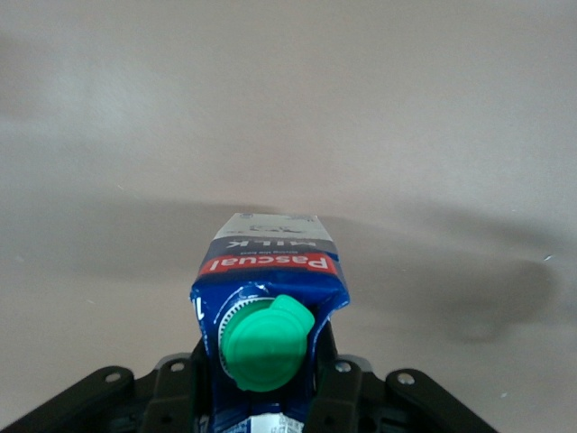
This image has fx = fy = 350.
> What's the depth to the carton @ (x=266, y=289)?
Approx. 12.4 cm.
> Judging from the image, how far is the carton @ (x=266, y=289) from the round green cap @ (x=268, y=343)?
Approx. 1.8 cm.
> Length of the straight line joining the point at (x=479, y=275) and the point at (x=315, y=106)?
Approx. 26.8 cm.
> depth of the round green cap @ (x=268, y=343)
Approx. 12.0 cm.
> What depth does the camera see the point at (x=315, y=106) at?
Approx. 35.6 cm.
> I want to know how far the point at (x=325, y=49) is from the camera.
Approx. 34.7 cm.
